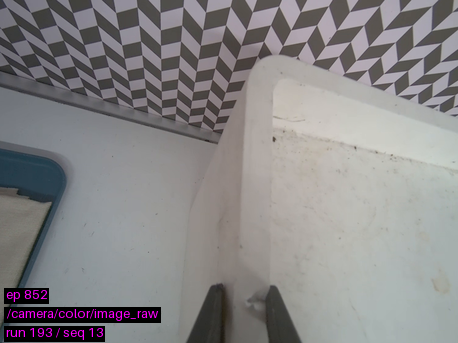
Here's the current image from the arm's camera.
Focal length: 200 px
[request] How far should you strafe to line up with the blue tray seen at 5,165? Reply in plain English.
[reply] Centering the tool tip on the blue tray seen at 5,165 calls for a sideways translation of 12.3 in left.
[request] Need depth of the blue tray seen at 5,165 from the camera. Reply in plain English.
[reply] From the viewpoint of this photo, the blue tray seen at 5,165 is 11.0 in away.
